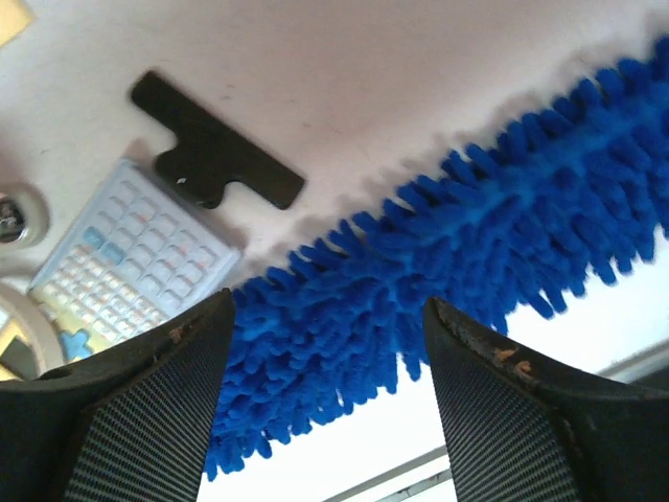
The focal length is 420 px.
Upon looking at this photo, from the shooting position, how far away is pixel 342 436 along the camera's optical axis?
0.256 m

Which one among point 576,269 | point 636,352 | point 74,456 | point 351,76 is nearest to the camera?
point 74,456

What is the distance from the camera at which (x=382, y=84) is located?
215 mm

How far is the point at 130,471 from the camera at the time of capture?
0.076m

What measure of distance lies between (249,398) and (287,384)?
0.87 inches

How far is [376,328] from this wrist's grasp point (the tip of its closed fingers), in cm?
6.7

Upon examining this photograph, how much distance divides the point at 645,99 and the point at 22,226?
1.049 feet

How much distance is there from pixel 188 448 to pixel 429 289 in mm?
131

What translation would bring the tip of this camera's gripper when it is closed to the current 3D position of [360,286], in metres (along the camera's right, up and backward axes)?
(0.015, 0.002, -0.057)

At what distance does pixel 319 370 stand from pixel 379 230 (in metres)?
0.077

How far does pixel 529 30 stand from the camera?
0.207 meters

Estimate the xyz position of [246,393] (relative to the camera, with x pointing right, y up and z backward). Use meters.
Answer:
(-0.044, -0.070, -0.209)

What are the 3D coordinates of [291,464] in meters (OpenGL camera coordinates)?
(-0.027, -0.132, -0.261)

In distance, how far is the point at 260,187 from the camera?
0.712 feet

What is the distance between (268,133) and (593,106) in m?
0.159

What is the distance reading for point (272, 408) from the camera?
22.0 centimetres

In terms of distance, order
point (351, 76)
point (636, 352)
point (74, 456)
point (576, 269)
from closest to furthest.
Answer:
point (74, 456)
point (576, 269)
point (351, 76)
point (636, 352)

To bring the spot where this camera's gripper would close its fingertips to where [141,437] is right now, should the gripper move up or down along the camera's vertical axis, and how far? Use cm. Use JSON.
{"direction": "down", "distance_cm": 1.8}

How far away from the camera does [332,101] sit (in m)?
0.217

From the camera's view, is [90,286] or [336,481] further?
[336,481]

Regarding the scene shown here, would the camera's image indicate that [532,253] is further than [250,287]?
No

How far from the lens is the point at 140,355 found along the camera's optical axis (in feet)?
0.286

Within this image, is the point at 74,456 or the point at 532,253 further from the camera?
the point at 532,253

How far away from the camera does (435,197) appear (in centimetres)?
20.4

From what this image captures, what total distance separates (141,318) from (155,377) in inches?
6.22

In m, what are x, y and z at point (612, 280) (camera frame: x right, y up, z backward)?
(0.135, -0.012, -0.199)

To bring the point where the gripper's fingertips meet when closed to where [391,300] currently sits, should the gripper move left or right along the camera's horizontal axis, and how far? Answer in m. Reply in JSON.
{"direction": "right", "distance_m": 0.030}
